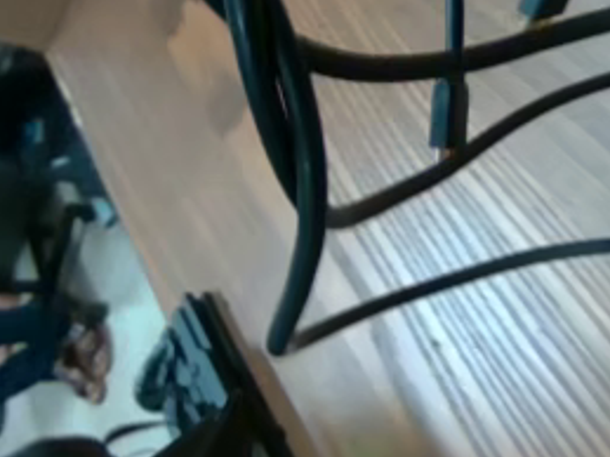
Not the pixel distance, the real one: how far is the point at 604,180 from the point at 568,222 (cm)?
2.6 cm
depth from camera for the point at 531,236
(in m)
0.343 m
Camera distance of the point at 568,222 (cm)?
32.7 cm
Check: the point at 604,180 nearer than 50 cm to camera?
yes
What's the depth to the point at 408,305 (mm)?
406 mm
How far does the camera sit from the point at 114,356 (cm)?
250.2 cm
